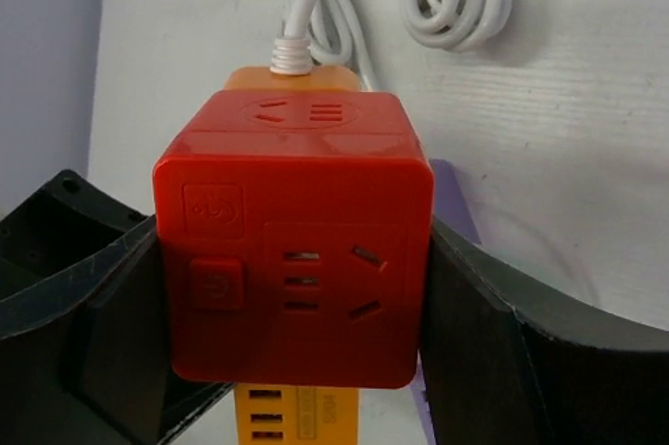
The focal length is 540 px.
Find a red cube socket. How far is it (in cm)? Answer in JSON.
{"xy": [294, 195], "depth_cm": 11.1}
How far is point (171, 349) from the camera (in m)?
0.127
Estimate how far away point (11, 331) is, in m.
0.066
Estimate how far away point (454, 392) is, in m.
0.101
